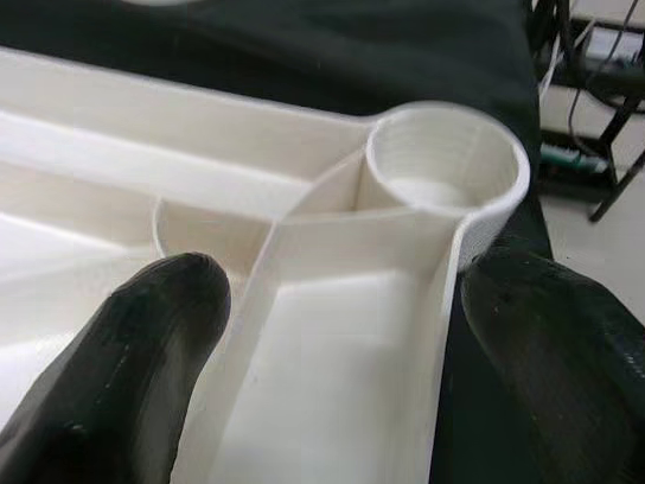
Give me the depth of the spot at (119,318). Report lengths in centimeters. roughly 6.7 cm
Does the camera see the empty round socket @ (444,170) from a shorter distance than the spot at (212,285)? nope
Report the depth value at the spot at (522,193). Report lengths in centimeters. roughly 17.9 cm
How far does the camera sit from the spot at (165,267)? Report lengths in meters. roughly 0.085 m
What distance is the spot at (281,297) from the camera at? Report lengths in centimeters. roughly 18.7 cm
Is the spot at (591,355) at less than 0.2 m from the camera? yep
